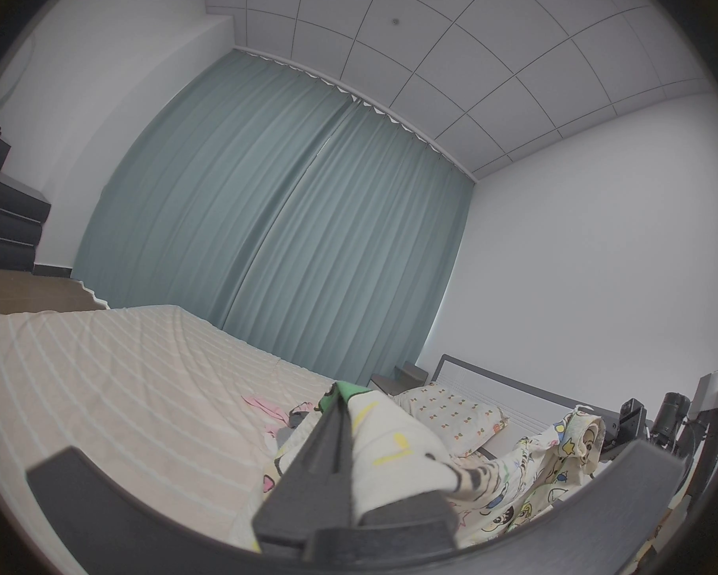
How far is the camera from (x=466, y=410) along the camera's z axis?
3.255 ft

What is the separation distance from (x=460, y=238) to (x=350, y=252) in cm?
126.0

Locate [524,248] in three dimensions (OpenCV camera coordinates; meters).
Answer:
(1.247, -0.290, 1.274)

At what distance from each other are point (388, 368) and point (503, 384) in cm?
100.2

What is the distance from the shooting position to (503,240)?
1.49m

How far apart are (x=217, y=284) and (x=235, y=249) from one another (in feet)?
0.94

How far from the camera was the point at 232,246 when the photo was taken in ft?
4.42

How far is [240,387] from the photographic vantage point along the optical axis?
0.67m

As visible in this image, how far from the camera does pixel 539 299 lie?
3.377 ft

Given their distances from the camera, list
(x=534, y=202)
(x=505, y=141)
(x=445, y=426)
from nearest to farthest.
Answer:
(x=445, y=426) → (x=534, y=202) → (x=505, y=141)

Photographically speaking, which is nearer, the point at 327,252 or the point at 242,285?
the point at 242,285

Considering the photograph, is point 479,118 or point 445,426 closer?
point 445,426

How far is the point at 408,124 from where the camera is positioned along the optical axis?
5.985ft

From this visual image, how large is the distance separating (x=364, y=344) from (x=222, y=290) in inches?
47.30

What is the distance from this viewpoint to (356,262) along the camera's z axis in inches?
65.92

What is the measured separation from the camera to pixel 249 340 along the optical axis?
4.559 feet

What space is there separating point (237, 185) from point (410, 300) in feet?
5.79

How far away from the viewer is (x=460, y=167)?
208.1 cm

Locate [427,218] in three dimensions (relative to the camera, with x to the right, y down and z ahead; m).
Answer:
(0.679, -0.683, 1.913)

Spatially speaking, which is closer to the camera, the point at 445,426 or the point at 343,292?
the point at 445,426

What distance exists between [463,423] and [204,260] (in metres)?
1.97

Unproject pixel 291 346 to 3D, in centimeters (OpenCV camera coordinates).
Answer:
(-51.6, 45.8, 149.6)

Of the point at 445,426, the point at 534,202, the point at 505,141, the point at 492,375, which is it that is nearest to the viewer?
the point at 445,426
